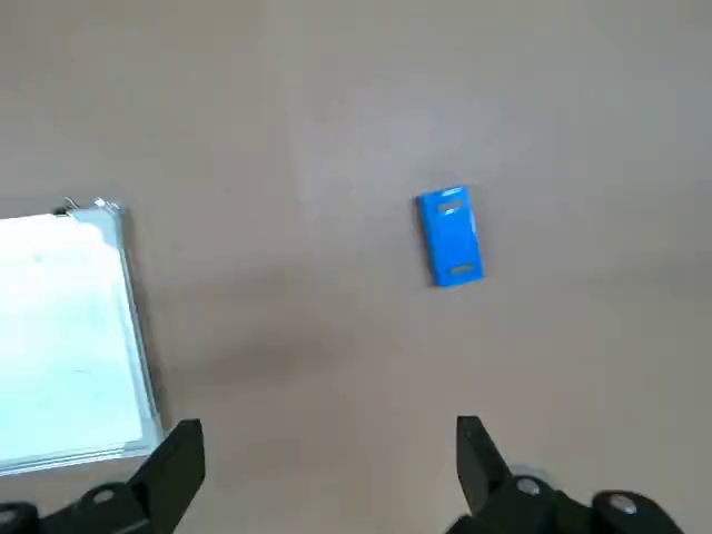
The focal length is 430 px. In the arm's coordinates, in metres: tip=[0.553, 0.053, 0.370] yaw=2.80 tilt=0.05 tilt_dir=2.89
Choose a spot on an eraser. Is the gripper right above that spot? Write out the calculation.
Eraser: at (450, 236)
Spot straight below the gripper: (336, 281)
Offset right in the image ≈ 0.127 m
Offset up in the image ≈ 0.054 m
Image right, in the arm's axes = (cos(yaw), sin(yaw)) = (cos(2.80), sin(2.80)) = (-0.942, 0.335)
Image up, in the arm's axes = (-sin(yaw), cos(yaw)) = (-0.335, -0.942)
Move = offset right × image right + offset up × image up = 0.127 × (-0.942, 0.335) + 0.054 × (-0.335, -0.942) = (-0.138, -0.008) m
New position = tip + move = (0.553, 0.053) + (-0.138, -0.008) = (0.415, 0.045) m
Distance to move = √((-0.138)² + (-0.008)²) = 0.138 m
Lined up (within 0.02 m)? 0.138 ≥ 0.02, so no
